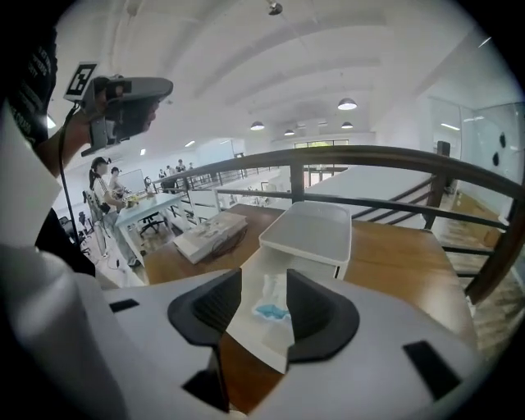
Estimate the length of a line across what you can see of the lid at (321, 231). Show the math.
True span ≈ 20.4 cm
Endpoints: (276, 219), (351, 240)
Span in the image = √((351 − 276)² + (240 − 219)²) = 78 px
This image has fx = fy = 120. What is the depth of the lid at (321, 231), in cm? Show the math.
Distance = focal length × true span / span in the image = 120 × 20.4 / 78 = 31.4 cm
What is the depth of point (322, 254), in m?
0.221
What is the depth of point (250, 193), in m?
0.882
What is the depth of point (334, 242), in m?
0.248
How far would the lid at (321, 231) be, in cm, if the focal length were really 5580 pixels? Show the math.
Distance = focal length × true span / span in the image = 5580 × 20.4 / 78 = 1459.4 cm
